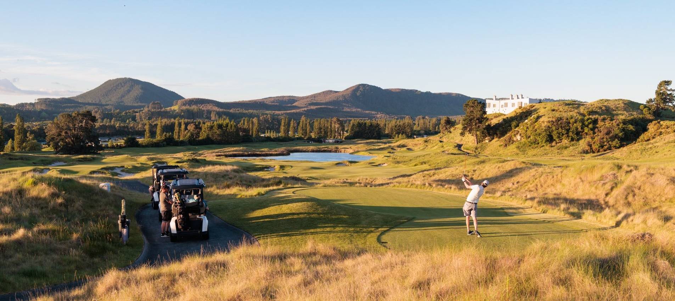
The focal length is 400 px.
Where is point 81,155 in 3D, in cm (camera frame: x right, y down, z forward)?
(-3999, 83, 6231)

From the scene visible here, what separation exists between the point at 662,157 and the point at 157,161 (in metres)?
58.2

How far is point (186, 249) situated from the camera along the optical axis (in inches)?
516

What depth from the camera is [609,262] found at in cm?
725

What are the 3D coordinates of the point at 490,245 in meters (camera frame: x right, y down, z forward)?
(4.32, 2.68, 11.27)

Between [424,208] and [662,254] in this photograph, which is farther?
[424,208]

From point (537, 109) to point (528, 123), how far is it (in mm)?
9489

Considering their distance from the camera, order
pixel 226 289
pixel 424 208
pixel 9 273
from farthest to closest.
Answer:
pixel 424 208 → pixel 9 273 → pixel 226 289

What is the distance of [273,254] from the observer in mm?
10750

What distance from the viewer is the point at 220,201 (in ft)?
69.4

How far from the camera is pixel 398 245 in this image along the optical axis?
12008mm

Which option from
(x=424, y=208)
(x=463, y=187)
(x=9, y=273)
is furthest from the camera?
(x=463, y=187)

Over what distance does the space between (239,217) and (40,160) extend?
4779 cm

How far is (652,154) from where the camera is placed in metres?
44.1

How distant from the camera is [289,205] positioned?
17.2 meters

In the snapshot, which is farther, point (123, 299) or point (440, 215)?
point (440, 215)

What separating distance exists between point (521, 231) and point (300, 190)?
14399 mm

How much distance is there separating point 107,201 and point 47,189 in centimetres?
240

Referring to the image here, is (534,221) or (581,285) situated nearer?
(581,285)

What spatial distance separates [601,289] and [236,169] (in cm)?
4091

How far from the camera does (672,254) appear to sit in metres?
8.19

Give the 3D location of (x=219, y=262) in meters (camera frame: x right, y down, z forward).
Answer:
(-2.98, 2.83, 10.07)

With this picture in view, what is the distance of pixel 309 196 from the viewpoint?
790 inches
